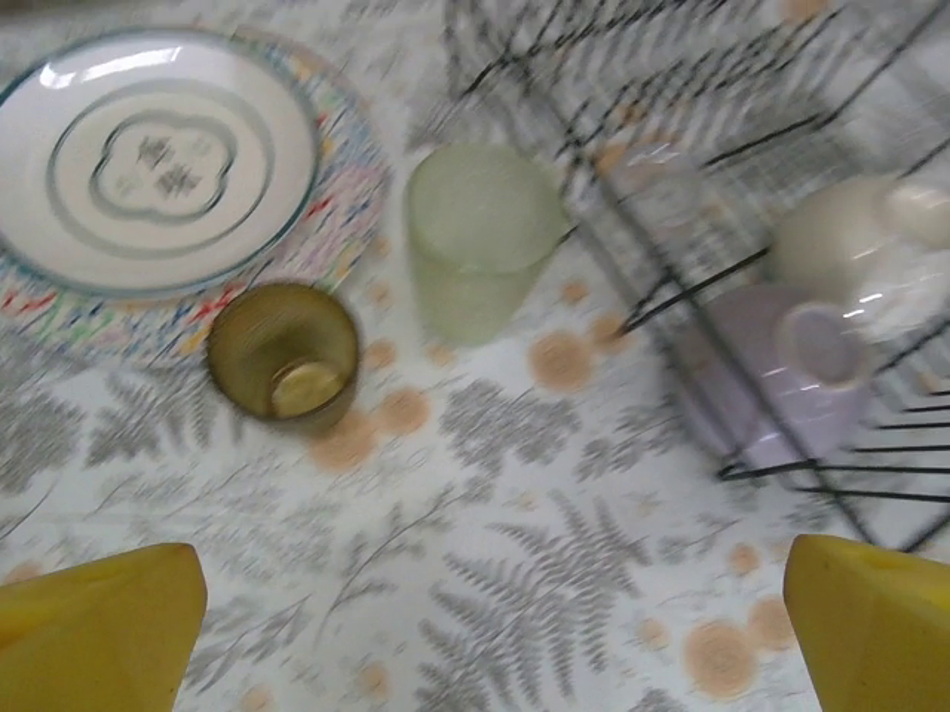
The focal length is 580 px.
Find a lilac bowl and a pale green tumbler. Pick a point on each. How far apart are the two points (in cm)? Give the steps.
Lilac bowl: at (799, 349), depth ≈ 30.0 cm
Pale green tumbler: at (486, 218), depth ≈ 27.6 cm
Offset across the image ≈ 17.5 cm
Depth offset = 30.0 − 27.6 = 2.4 cm
Straight-line distance = √(offset across the image² + depth offset²) = √(17.5² + 2.4²) = 17.7 cm
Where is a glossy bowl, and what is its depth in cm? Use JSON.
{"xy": [282, 330], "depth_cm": 32.2}
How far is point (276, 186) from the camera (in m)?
0.371
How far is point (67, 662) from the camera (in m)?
0.067
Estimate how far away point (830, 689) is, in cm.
8.3
